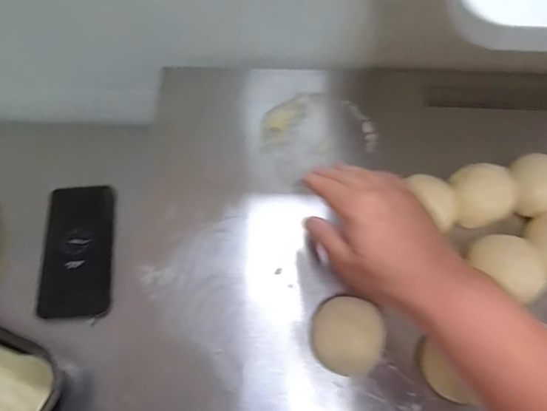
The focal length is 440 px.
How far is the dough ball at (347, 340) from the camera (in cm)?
37.7
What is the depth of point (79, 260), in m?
0.534
